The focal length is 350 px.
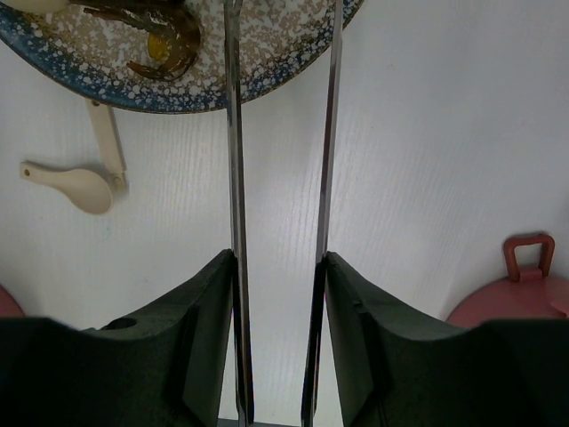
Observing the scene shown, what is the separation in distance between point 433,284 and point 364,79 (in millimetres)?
179

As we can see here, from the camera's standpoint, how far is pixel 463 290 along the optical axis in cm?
30.0

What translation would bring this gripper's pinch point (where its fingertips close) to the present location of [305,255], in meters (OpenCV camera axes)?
(0.018, 0.013, 0.137)

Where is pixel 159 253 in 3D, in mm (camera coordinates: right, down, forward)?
(-104, 30, 285)

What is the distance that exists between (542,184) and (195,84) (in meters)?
0.268

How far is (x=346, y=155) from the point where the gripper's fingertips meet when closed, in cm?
13.4

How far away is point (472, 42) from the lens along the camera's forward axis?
0.229 m

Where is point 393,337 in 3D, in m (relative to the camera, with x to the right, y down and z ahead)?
(0.019, 0.021, 0.061)

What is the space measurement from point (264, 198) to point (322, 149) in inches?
2.26

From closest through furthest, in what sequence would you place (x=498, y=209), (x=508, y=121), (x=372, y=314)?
(x=372, y=314) < (x=508, y=121) < (x=498, y=209)

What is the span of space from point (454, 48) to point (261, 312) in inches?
9.90

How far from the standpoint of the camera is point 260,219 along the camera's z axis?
0.275 m

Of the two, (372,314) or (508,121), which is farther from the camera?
(508,121)

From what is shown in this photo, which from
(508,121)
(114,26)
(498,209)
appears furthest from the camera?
(498,209)

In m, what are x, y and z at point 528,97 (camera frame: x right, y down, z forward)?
(0.171, -0.084, 0.242)

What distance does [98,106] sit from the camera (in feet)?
0.797

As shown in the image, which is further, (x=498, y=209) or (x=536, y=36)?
(x=498, y=209)

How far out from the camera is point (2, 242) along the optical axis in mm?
281

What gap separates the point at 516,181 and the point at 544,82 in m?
0.071

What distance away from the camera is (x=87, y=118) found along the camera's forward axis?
246 mm

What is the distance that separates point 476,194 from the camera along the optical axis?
268mm

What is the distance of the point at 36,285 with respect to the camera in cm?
29.6

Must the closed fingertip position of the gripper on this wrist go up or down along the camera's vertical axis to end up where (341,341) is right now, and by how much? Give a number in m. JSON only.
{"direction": "down", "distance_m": 0.020}

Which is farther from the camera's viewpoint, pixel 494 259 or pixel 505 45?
pixel 494 259

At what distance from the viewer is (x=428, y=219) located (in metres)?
0.275

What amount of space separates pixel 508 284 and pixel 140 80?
1.063 ft

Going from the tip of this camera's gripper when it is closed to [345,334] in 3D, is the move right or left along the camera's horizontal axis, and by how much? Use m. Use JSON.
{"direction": "right", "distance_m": 0.020}
